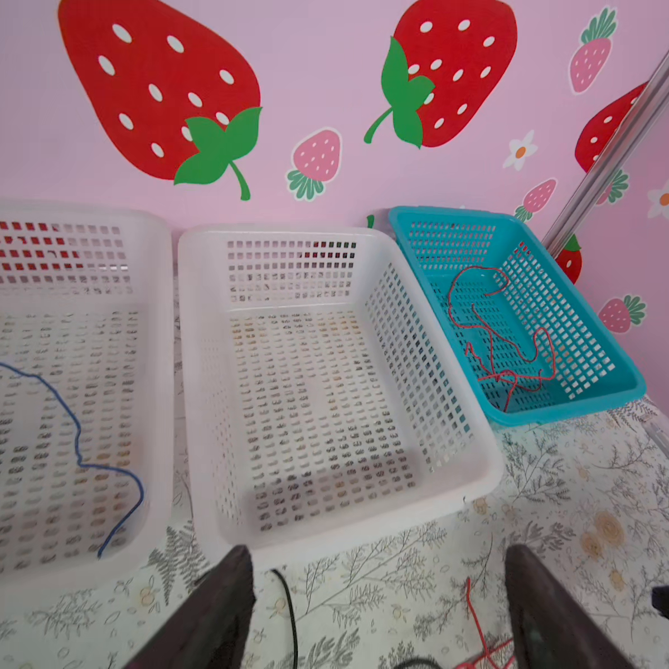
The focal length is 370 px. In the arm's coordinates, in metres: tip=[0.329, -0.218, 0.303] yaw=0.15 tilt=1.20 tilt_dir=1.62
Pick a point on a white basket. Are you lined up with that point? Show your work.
White basket: pixel (339, 433)
Spot straight below the gripper: (286, 661)
Error right in the picture ≈ 0.028 m
Error up in the picture ≈ 0.194 m
Picture right, in the arm's axes = (cos(yaw), sin(yaw)) = (cos(0.15), sin(0.15)) = (0.989, 0.149)
Picture up, in the arm's axes = (-sin(yaw), cos(yaw)) = (-0.149, 0.989)
Move = error right * picture right + error up * picture up = 0.028 * (0.989, 0.149) + 0.194 * (-0.149, 0.989) = (-0.001, 0.196) m
Target = tip + move = (0.329, -0.218) + (-0.001, 0.196) = (0.328, -0.022) m
Length of the move = sqrt((-0.001)^2 + 0.196^2) = 0.196 m
Lined up (within 0.02 m)? 0.196 >= 0.02, so no
